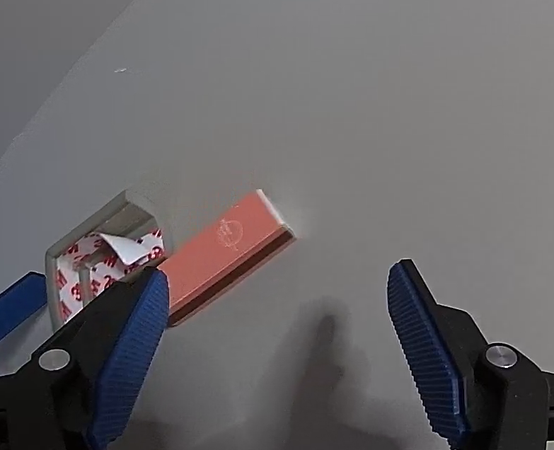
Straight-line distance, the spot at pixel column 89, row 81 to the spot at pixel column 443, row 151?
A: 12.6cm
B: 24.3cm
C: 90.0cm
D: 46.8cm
B
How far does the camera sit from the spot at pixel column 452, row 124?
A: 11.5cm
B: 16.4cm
B
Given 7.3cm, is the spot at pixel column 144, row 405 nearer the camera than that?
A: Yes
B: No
B
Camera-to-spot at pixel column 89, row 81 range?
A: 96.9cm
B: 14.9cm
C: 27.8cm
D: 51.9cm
C
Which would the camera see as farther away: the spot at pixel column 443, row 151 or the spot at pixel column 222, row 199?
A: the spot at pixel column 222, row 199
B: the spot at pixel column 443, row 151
A
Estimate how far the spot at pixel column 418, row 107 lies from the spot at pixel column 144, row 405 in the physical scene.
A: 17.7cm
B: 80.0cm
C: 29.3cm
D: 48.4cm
A
